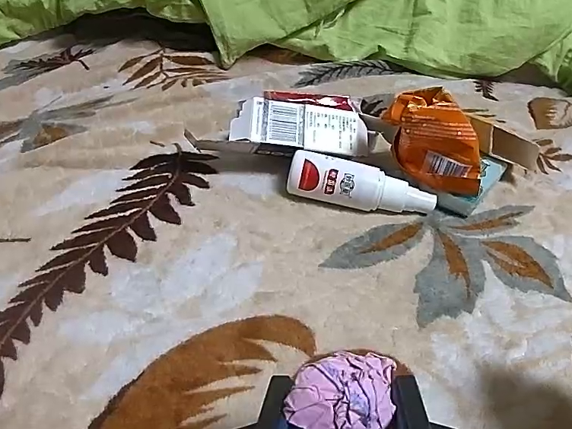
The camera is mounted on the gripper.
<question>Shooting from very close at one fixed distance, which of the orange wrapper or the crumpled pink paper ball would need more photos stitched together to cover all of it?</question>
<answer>the orange wrapper</answer>
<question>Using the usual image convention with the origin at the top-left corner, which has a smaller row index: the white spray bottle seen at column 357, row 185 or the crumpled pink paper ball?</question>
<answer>the white spray bottle</answer>
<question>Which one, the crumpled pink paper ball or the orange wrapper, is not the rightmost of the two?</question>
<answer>the crumpled pink paper ball</answer>
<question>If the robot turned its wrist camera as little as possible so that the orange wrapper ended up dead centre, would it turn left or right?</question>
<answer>right</answer>
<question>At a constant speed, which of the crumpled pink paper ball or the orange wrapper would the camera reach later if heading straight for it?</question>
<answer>the orange wrapper</answer>
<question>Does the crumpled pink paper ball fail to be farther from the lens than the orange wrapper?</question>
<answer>yes</answer>
